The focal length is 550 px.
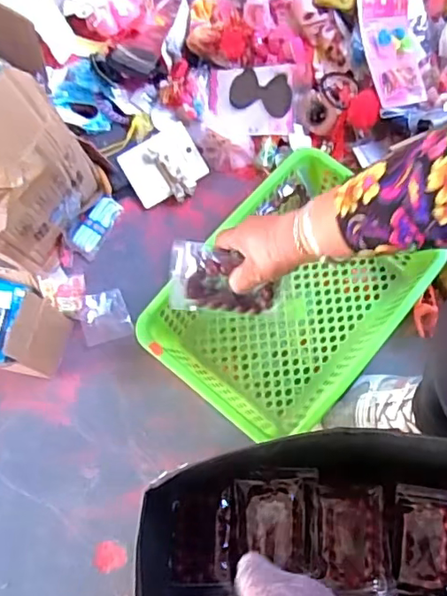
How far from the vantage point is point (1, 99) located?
57.2 centimetres

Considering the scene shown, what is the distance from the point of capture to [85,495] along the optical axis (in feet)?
2.211

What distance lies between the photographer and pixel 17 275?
659 mm

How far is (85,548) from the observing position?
2.150 ft

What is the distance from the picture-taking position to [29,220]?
674 mm

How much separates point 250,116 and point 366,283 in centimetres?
28.0

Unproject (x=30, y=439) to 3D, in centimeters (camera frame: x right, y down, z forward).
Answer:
(-22.8, 17.8, 70.2)

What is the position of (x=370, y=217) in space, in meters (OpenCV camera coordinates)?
(0.118, -0.062, 0.430)

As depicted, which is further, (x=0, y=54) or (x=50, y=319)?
(x=50, y=319)

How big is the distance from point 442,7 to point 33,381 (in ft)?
2.491

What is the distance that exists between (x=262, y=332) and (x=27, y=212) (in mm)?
298

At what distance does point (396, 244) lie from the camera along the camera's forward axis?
433 mm

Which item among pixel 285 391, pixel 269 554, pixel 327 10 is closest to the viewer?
pixel 269 554

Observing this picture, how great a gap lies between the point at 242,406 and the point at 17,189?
0.328 meters

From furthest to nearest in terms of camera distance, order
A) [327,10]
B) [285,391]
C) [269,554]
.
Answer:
[327,10], [285,391], [269,554]

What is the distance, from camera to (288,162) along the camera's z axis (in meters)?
0.716

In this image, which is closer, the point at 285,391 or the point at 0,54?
the point at 0,54

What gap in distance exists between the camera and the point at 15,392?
28.74 inches

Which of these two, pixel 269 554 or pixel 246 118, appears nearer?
pixel 269 554

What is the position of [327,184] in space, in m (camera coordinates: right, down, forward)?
(0.139, -0.142, 0.720)

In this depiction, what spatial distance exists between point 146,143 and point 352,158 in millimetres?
281

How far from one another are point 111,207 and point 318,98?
314 millimetres

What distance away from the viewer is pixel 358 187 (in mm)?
437
